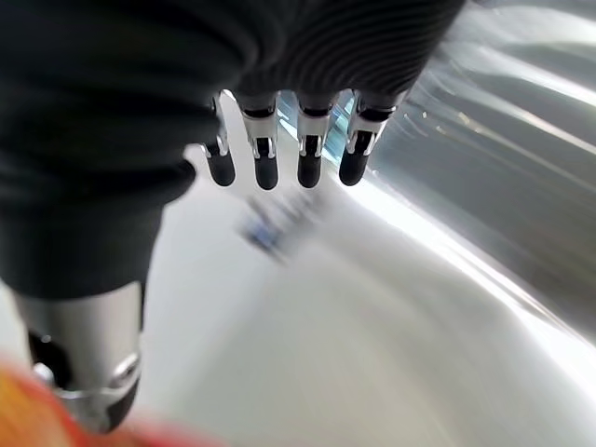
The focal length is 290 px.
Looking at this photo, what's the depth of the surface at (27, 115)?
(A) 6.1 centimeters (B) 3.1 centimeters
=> (A) 6.1 centimeters
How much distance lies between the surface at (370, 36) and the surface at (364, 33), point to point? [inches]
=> 0.1 inches
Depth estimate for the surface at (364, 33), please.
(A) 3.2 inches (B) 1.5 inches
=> (A) 3.2 inches
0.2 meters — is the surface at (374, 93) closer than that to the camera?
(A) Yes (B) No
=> (A) Yes
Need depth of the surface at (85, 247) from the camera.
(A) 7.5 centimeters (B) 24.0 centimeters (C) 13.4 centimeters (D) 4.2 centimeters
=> (A) 7.5 centimeters
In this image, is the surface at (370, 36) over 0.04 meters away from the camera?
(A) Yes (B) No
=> (A) Yes
